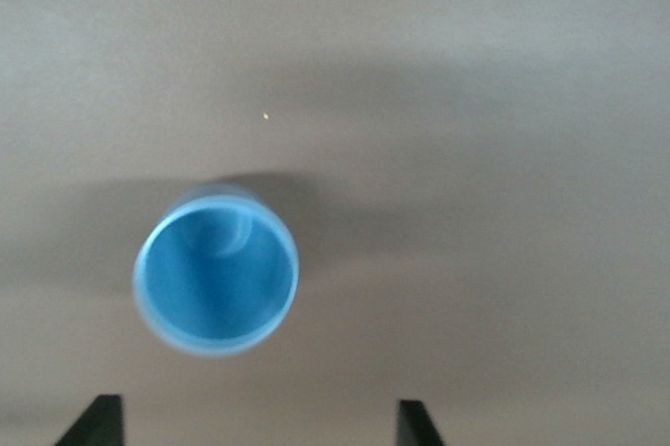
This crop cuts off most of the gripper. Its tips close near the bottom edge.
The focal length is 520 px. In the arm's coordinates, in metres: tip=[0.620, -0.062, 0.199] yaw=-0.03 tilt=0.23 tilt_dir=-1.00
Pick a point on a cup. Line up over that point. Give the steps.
Cup: at (216, 269)
Where the gripper would land: (240, 254)
Offset right in the picture ≈ -0.016 m
Offset up in the picture ≈ -0.008 m
Picture right, in the arm's axes = (cos(yaw), sin(yaw)) = (cos(-0.03), sin(-0.03)) = (1.000, -0.030)
Picture up, in the arm's axes = (-sin(yaw), cos(yaw)) = (0.030, 1.000)
Move = offset right × picture right + offset up × picture up = -0.016 × (1.000, -0.030) + (-0.008) × (0.030, 1.000) = (-0.016, -0.008) m
Target = tip + move = (0.620, -0.062) + (-0.016, -0.008) = (0.604, -0.070) m
Distance to move = √((-0.016)² + (-0.008)²) = 0.018 m
Lined up already (within 0.02 m)? 0.018 < 0.02, so yes
